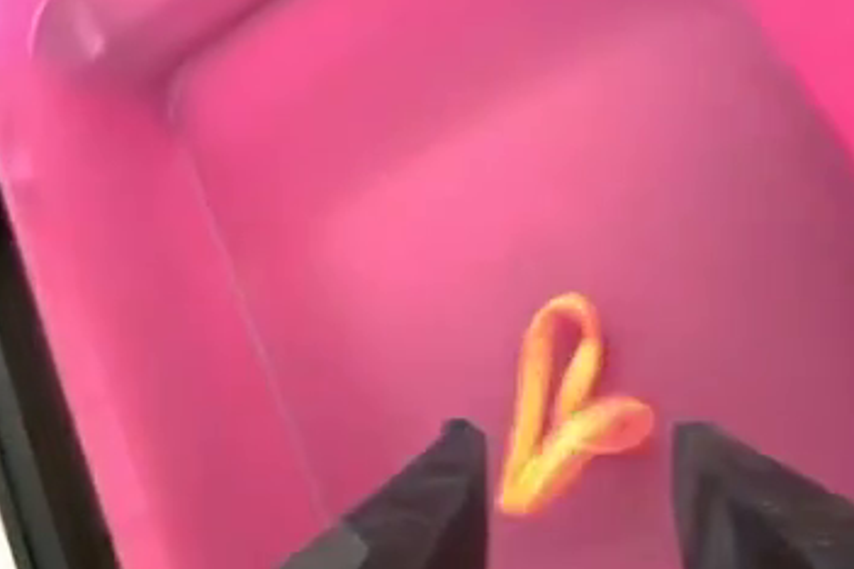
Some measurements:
Give me the depth of the pink basket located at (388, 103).
about 23.1 centimetres
Is the robot's tool lined up with the pink basket, allowing 3.3 centimetres of error?
no
